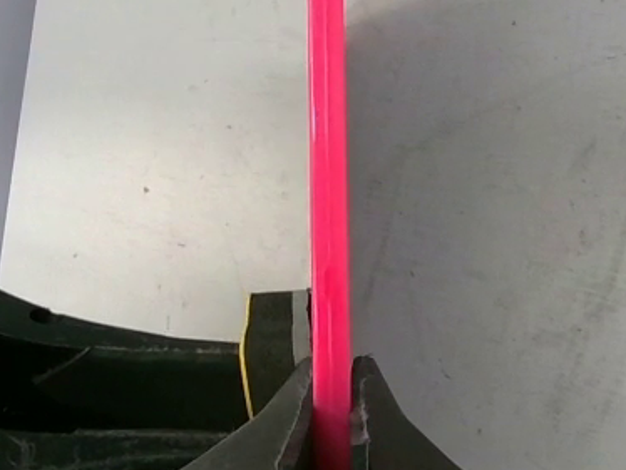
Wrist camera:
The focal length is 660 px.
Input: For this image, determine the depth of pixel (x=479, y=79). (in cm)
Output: 33.5 cm.
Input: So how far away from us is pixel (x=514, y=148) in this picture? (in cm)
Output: 31.7 cm.
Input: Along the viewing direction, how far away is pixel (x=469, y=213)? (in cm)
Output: 33.1 cm.
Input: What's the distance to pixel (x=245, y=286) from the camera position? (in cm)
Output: 44.3 cm.
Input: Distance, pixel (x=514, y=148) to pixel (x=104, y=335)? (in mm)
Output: 215 mm.
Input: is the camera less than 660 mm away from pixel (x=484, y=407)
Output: Yes.
